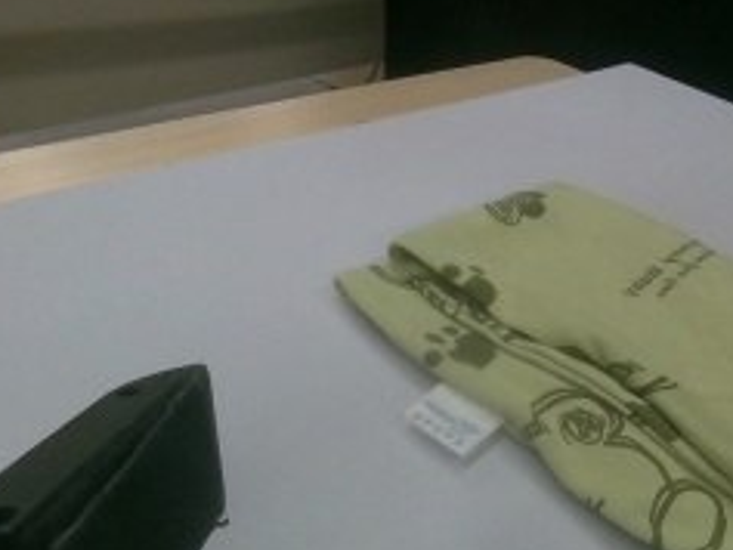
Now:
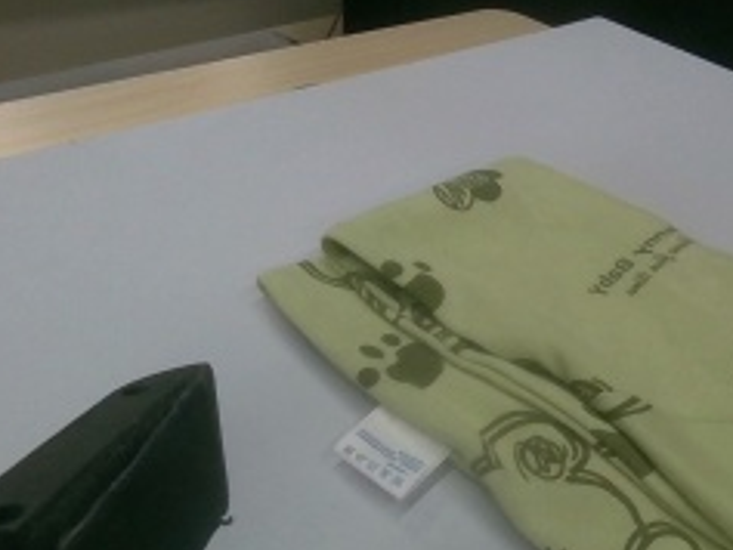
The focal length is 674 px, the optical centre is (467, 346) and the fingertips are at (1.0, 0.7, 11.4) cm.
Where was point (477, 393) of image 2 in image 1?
[527, 374]
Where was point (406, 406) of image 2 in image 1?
[466, 382]
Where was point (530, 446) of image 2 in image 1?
[572, 417]
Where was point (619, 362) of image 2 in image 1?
[650, 350]
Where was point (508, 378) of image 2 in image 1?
[554, 362]
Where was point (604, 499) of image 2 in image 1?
[637, 459]
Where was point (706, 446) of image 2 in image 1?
[726, 419]
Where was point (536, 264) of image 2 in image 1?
[576, 270]
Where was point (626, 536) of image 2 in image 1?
[656, 489]
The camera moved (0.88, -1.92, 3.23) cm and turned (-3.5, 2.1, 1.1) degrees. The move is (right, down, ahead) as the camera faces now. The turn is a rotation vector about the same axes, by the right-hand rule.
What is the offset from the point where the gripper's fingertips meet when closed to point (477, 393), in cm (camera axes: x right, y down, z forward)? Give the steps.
Same point in image 1: (527, 374)
Lens distortion: small
With the camera's turn undone = (527, 374) rotated by (3.5, -2.1, -1.1) degrees = (502, 332)
Disparity in y = 332 − 393 = -61 px
Pixels from centre = 332 − 346 = -14 px
Depth = (focal length × move down − pixels from centre × move ahead) / disparity = (674 × (-1.92) − (-14) × 3.23) / (-61) = (-1294.08 − (-45.22)) / (-61) = -1248.86 / (-61) = 20.5 cm
Right of the camera = (x − centre x) × depth / focal length = (477 − 467) × 20.5 / 674 = 0.3 cm
Down from the camera = (y − centre y) × depth / focal length = (393 − 346) × 20.5 / 674 = 1.4 cm
From the fingertips = (right, down, depth) − fingertips = (0.3, 1.4, 20.5) − (1.0, 0.7, 11.4) = (-0.7, 0.7, 9.1) cm
Is that point where the fingertips would close? no
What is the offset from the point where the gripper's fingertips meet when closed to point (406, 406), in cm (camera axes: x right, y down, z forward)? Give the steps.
Same point in image 1: (466, 382)
Lens distortion: small
With the camera's turn undone = (466, 382) rotated by (3.5, -2.1, -1.1) degrees = (442, 341)
Disparity in y = 341 − 406 = -65 px
Pixels from centre = 341 − 346 = -5 px
Depth = (focal length × move down − pixels from centre × move ahead) / disparity = (674 × (-1.92) − (-5) × 3.23) / (-65) = (-1294.08 − (-16.15)) / (-65) = -1277.93 / (-65) = 19.7 cm
Right of the camera = (x − centre x) × depth / focal length = (406 − 467) × 19.7 / 674 = -1.8 cm
Down from the camera = (y − centre y) × depth / focal length = (406 − 346) × 19.7 / 674 = 1.8 cm
From the fingertips = (right, down, depth) − fingertips = (-1.8, 1.8, 19.7) − (1.0, 0.7, 11.4) = (-2.8, 1.1, 8.3) cm
Is that point where the fingertips would close? no
